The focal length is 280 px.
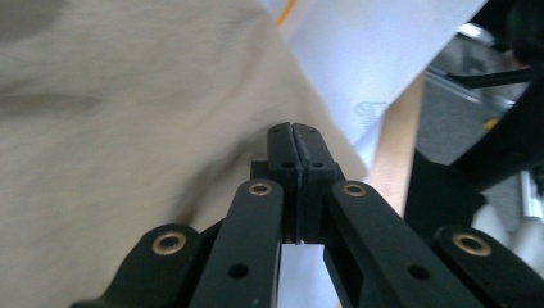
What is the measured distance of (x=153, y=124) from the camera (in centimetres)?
11.4

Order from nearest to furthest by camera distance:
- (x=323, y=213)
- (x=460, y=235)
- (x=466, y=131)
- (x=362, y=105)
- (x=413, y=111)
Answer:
(x=460, y=235), (x=323, y=213), (x=362, y=105), (x=413, y=111), (x=466, y=131)

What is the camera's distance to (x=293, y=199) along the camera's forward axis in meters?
0.083

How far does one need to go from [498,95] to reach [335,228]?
5.834 ft

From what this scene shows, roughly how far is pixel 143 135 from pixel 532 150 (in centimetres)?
36.0

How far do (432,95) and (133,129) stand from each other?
1463 mm

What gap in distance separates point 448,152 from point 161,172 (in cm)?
133.6

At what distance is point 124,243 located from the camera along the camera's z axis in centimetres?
9.9

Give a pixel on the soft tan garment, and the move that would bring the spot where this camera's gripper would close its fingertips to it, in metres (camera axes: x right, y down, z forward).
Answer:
[130, 108], offset (-0.063, -0.014, 0.007)

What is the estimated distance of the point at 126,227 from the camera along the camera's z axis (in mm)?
101

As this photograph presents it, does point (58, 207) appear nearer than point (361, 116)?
Yes

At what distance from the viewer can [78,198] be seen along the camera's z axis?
0.329ft

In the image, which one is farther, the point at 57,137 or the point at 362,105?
the point at 362,105

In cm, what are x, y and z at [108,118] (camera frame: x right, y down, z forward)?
(-6.5, -1.4, 11.0)

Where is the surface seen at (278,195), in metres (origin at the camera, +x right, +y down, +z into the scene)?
(0.002, 0.011, 0.072)

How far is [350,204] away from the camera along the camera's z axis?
67 millimetres

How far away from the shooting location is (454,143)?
3.983 ft

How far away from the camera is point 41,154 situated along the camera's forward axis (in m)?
0.099
